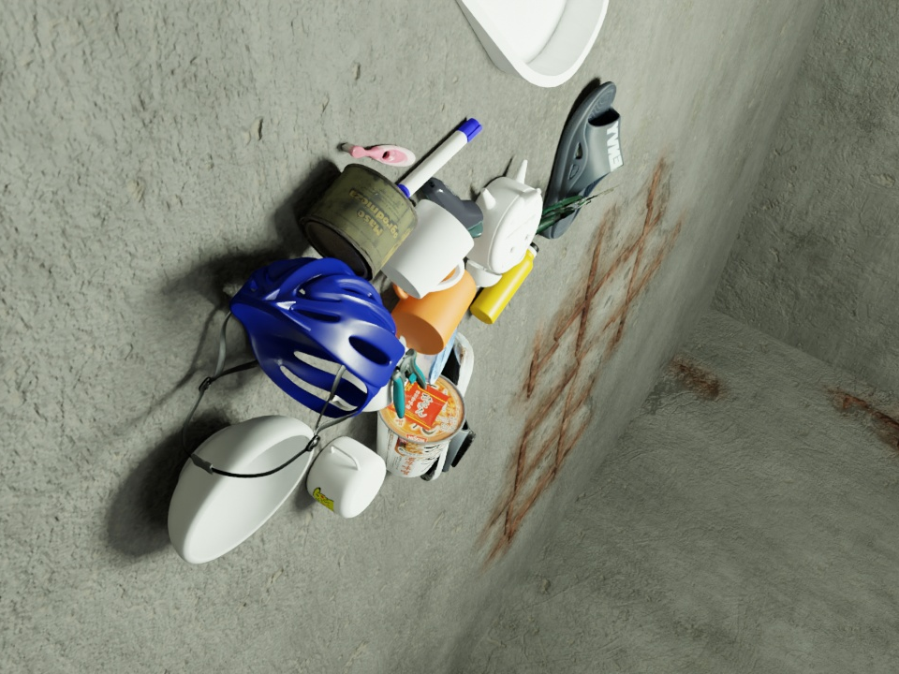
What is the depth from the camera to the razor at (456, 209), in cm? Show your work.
Edge pixels: (421, 186), (483, 231)
True span across the line of sight ≈ 9.2 cm
Span in pixels = √((483 - 421)² + (231 - 186)²) = 77 px
Focal length ≈ 860 px
Depth = focal length × true span / span in pixels = 860 × 9.2 / 77 = 102.8 cm
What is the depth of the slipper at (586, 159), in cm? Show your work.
Edge pixels: (601, 83), (562, 234)
True span across the line of sight ≈ 24.4 cm
Span in pixels = √((601 - 562)² + (234 - 83)²) = 156 px
Depth = focal length × true span / span in pixels = 860 × 24.4 / 156 = 134.5 cm
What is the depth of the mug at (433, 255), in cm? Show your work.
Edge pixels: (450, 212), (406, 294)
True span across the line of sight ≈ 10.7 cm
Span in pixels = √((450 - 406)² + (294 - 212)²) = 93 px
Depth = focal length × true span / span in pixels = 860 × 10.7 / 93 = 98.9 cm
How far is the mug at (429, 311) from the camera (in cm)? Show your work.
Edge pixels: (393, 288), (476, 288)
True span across the line of sight ≈ 10.3 cm
Span in pixels = 476 - 393 = 83 px
Depth = focal length × true span / span in pixels = 860 × 10.3 / 83 = 106.7 cm
